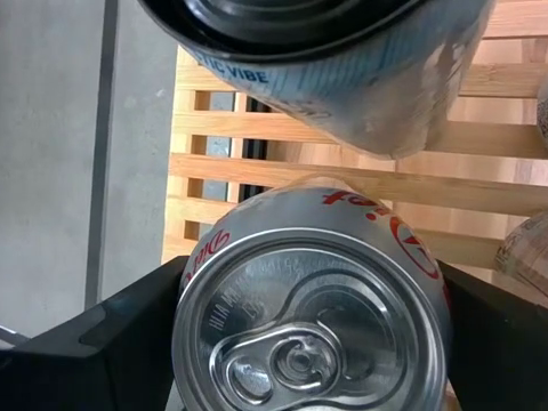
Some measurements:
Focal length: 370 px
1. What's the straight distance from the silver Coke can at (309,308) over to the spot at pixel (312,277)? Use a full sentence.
The segment joining the silver Coke can at (309,308) and the spot at pixel (312,277) has a length of 6 millimetres.
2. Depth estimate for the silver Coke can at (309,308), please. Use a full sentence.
From where the picture was taken, the silver Coke can at (309,308) is about 76 millimetres away.
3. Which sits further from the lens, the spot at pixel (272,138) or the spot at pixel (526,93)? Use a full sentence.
Comparing the spot at pixel (526,93) with the spot at pixel (272,138), the object at greater depth is the spot at pixel (272,138).
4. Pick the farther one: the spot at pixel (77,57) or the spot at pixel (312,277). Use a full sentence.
In this photo, of the spot at pixel (77,57) and the spot at pixel (312,277), the more distant one is the spot at pixel (77,57).
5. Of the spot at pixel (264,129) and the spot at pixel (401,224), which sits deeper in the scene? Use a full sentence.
From the camera's viewpoint, the farther of the spot at pixel (264,129) and the spot at pixel (401,224) is the spot at pixel (264,129).
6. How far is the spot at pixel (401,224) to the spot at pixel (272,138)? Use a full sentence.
Going straight from the spot at pixel (401,224) to the spot at pixel (272,138) covers 133 millimetres.
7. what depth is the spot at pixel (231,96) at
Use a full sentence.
The distance between the lens and the spot at pixel (231,96) is 218 millimetres.
